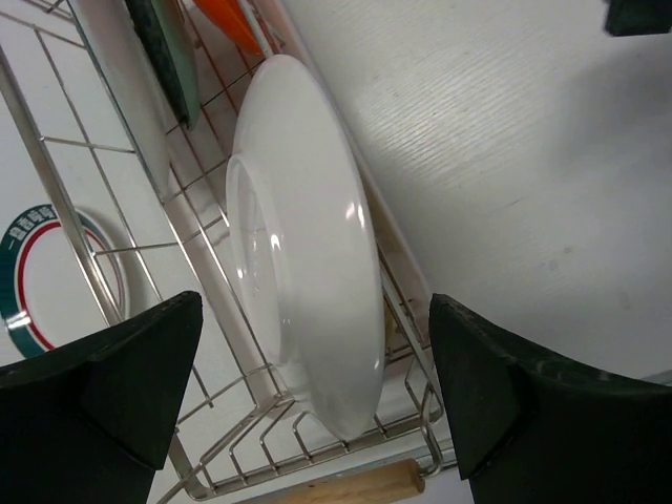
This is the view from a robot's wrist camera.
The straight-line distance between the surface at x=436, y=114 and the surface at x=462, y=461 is 27 cm.
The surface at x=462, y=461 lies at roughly 11 cm from the camera.
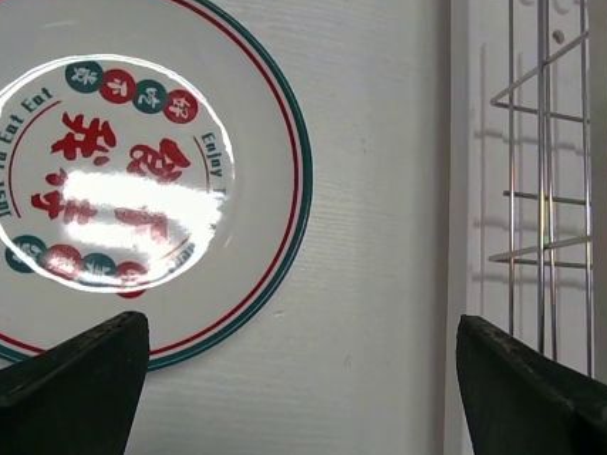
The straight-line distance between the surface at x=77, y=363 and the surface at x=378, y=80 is 28 cm.
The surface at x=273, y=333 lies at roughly 31 cm from the camera.
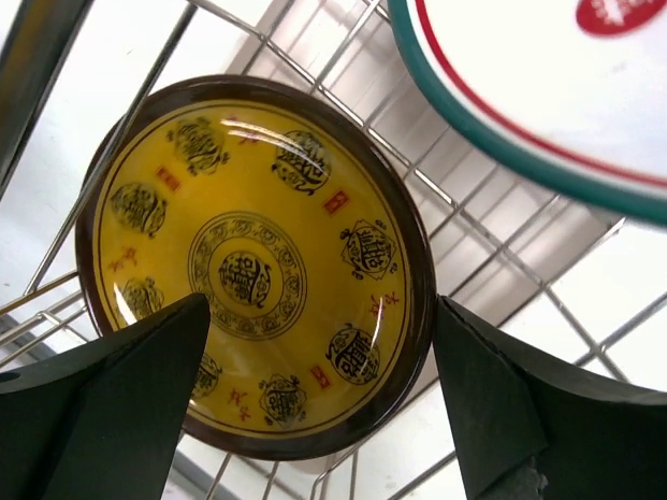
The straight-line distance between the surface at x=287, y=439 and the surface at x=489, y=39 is 16 cm.
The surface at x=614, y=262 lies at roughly 22 cm from the camera.
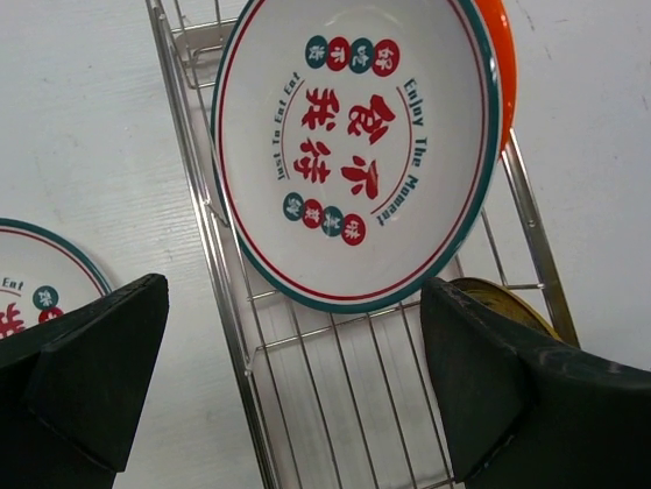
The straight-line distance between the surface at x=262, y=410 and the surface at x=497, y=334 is 29 cm.
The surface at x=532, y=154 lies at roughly 41 cm from the camera.
